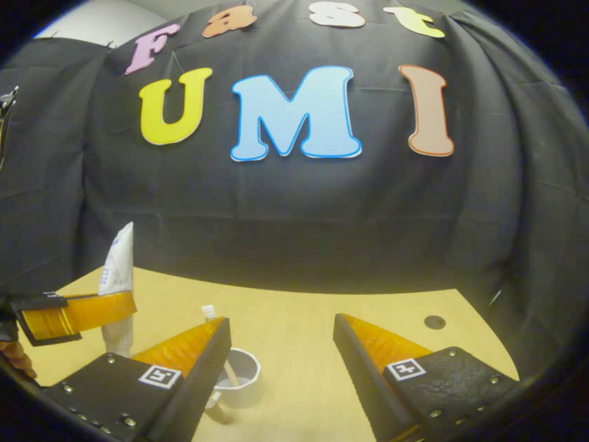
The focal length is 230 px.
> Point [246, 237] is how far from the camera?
Approx. 64.0 centimeters
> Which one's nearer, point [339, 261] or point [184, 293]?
Point [184, 293]
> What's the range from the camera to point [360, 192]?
Approx. 55.3 centimeters
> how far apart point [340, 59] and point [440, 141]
Approx. 38.6 centimeters
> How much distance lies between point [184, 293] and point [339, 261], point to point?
Approx. 42.3 centimeters
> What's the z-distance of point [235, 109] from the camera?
Approx. 57.9 centimeters
